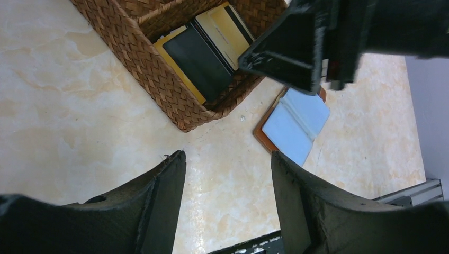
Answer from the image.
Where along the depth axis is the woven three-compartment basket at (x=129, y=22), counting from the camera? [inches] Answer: ~7.1 inches
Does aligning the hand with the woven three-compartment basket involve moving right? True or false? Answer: false
